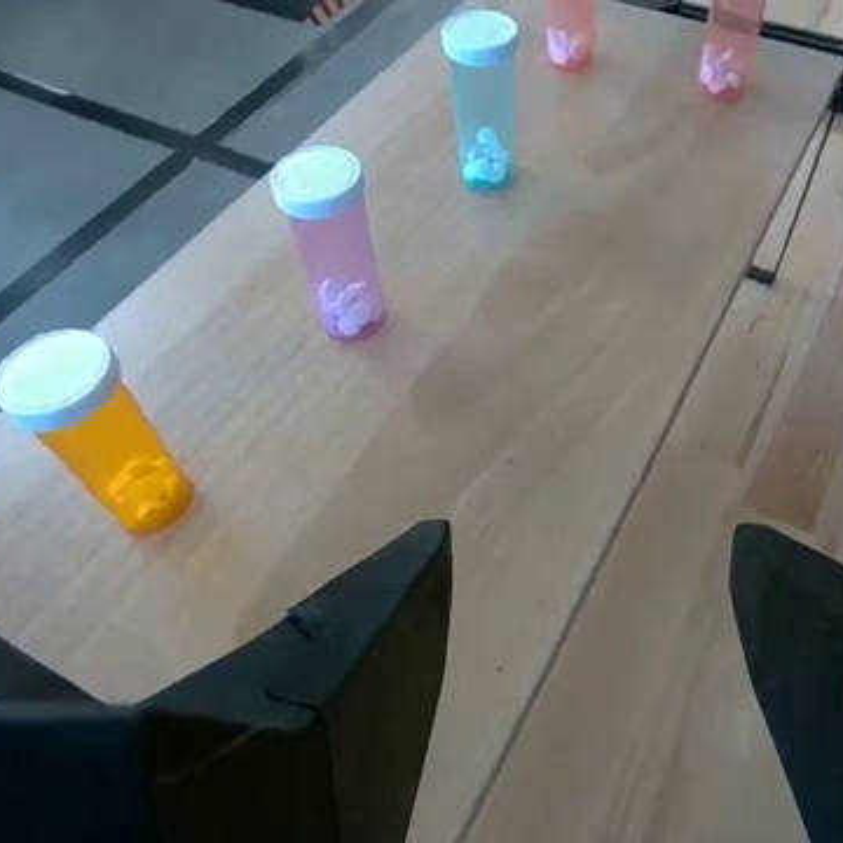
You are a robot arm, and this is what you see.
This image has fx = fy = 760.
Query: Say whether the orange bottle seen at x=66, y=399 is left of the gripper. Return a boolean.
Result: True
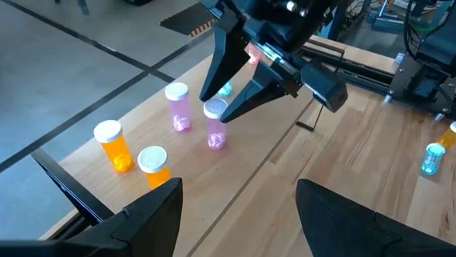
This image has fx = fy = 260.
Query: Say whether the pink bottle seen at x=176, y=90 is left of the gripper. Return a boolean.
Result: True
